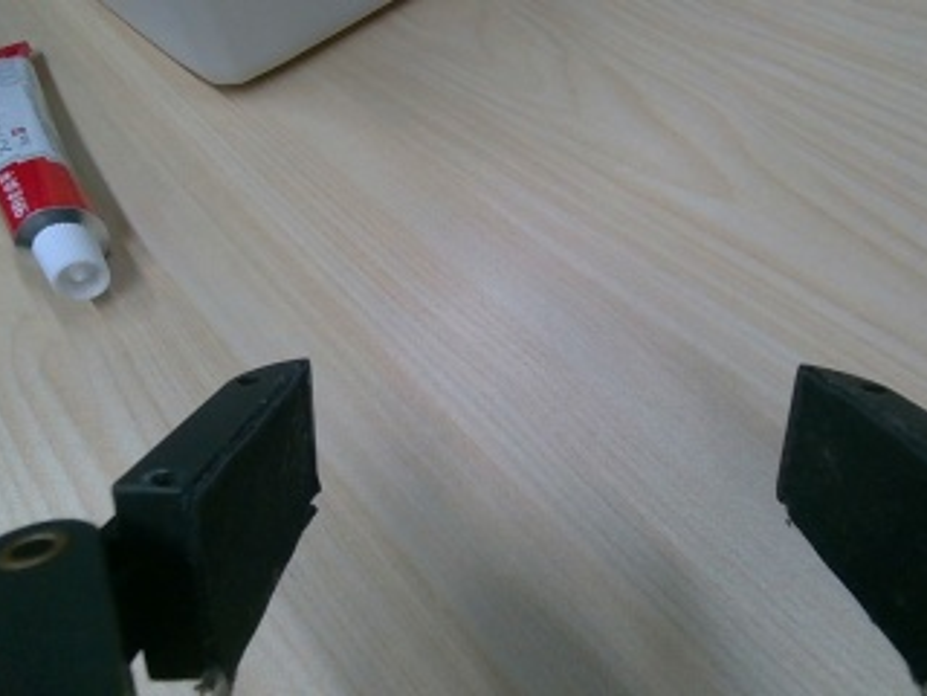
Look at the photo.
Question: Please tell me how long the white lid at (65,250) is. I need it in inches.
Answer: 0.8 inches.

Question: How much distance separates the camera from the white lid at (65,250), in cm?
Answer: 15.8 centimetres.

